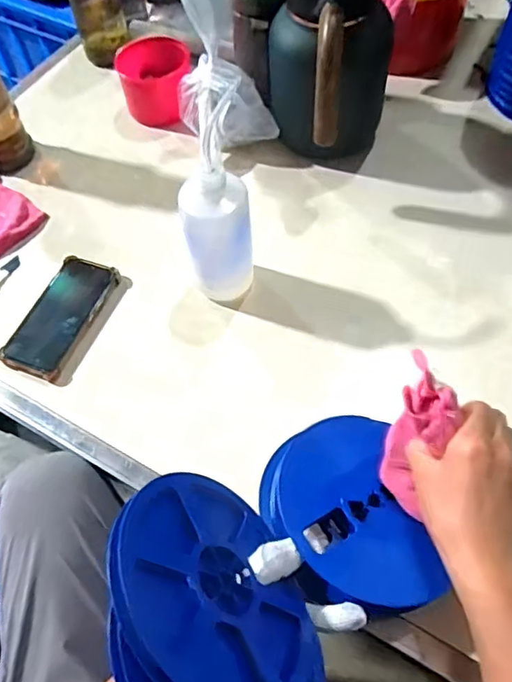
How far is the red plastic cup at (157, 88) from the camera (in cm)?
78.7
